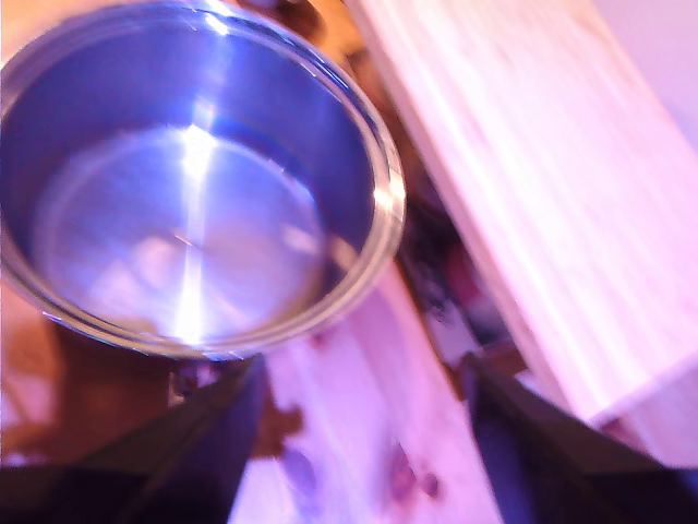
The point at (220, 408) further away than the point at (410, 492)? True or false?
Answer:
False.
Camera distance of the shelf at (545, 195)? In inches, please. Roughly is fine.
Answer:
14
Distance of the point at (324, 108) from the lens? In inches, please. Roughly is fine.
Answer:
15
